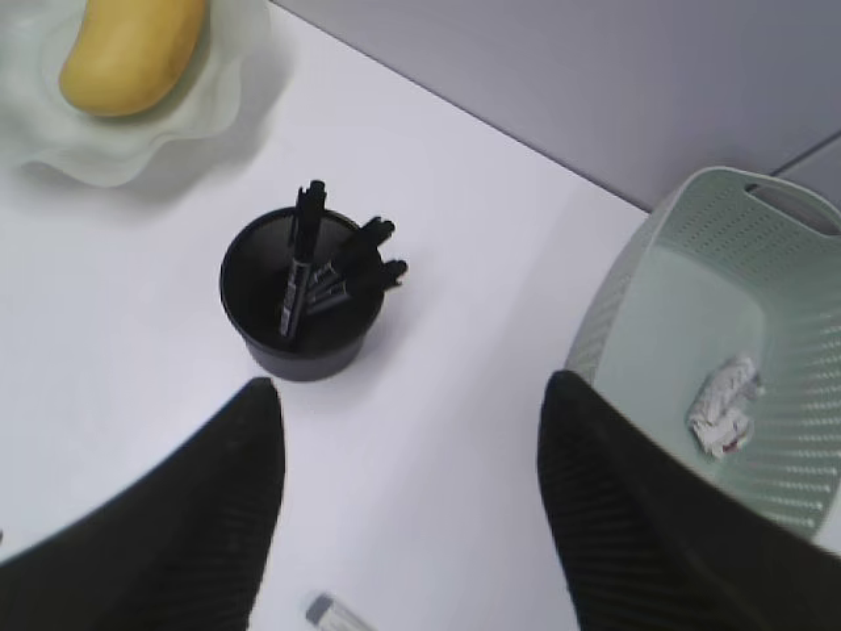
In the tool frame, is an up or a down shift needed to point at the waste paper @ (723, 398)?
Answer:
down
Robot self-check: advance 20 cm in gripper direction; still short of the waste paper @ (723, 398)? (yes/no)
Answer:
yes
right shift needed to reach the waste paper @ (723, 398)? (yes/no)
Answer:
yes
